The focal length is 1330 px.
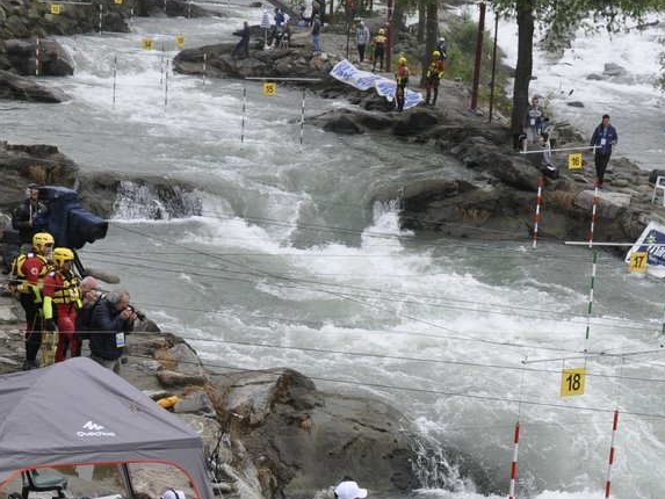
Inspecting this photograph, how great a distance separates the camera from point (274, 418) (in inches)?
619

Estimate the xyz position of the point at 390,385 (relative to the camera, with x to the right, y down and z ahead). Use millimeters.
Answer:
(802, 1887, 18378)

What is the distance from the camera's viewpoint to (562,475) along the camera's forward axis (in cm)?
1625

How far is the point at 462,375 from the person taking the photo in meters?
19.1

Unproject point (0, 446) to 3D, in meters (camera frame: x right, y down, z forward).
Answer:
(-2.32, 1.41, 9.71)

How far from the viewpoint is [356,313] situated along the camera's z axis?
2202cm

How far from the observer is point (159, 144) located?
111 ft

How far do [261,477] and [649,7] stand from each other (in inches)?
889

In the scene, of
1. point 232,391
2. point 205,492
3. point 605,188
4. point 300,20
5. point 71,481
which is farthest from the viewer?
point 300,20

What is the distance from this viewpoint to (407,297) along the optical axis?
23.3 meters

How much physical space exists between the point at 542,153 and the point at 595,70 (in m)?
37.1

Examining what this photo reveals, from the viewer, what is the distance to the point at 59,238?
1946 cm

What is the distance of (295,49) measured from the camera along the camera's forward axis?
162ft

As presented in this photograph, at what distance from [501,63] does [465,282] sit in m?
38.4

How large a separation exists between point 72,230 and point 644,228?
13276mm

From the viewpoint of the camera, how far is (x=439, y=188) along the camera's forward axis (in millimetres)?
29747

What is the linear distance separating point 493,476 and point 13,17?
3786 centimetres

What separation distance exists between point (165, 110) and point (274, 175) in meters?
9.02

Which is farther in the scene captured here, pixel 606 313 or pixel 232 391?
pixel 606 313

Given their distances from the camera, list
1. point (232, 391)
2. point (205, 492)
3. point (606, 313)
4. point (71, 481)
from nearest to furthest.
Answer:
point (205, 492) < point (71, 481) < point (232, 391) < point (606, 313)

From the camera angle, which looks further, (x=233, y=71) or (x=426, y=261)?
(x=233, y=71)

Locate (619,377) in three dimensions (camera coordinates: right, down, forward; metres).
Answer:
(4.27, 1.90, 19.43)
